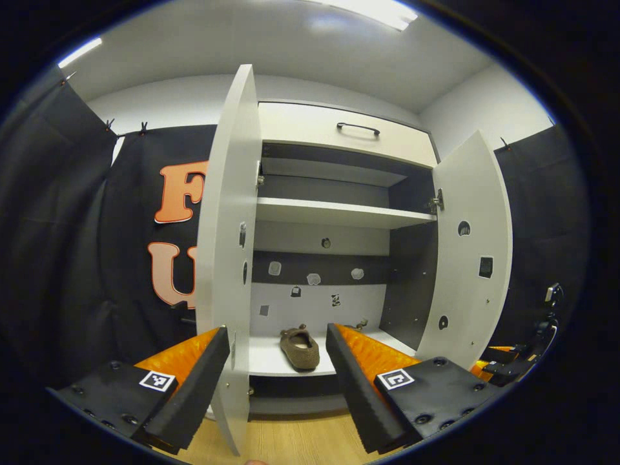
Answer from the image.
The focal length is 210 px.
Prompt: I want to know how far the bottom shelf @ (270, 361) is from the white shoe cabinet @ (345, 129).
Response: Around 0.730 m, point to point.

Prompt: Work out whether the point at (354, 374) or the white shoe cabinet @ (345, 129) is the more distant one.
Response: I'd go with the white shoe cabinet @ (345, 129).

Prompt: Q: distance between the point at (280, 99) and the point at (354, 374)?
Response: Somewhere around 0.656 m.

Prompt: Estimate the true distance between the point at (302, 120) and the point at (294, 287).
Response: 0.583 m or so.

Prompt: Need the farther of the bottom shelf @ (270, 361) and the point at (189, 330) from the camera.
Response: That's the point at (189, 330).

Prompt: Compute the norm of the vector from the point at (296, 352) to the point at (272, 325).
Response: Best guess: 0.252 m.

